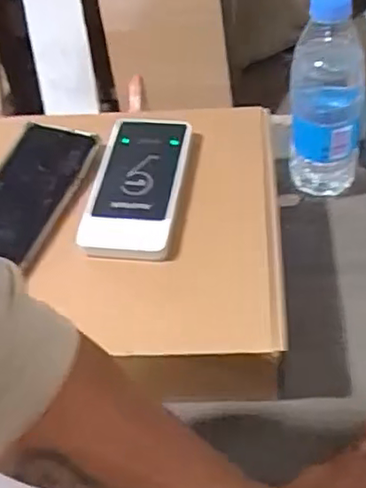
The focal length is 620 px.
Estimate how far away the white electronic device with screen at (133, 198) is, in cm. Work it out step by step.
Endpoints: (147, 119), (119, 258)
Real size ≈ 12.2 cm
Size in the image = √((147 - 119)² + (258 - 119)²) = 142 px
Distance from the camera = focal length × real size / size in the image = 620 × 12.2 / 142 = 53.3 cm
